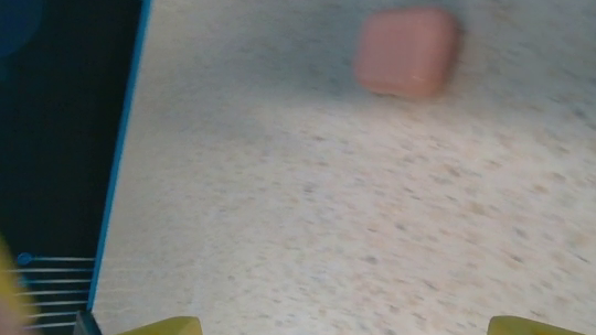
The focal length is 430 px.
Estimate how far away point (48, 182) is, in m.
0.646
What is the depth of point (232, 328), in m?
0.335
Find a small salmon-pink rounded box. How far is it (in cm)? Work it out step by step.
Pixel: (410, 45)
Edge pixels: (402, 95), (414, 8)
Size in the image = sqrt((414 - 402)^2 + (95 - 8)^2) = 88 px
Physical size ≈ 4.2 cm
Distance = focal length * physical size / size in the image = 430 * 4.2 / 88 = 20.5 cm
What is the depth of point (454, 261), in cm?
19.7
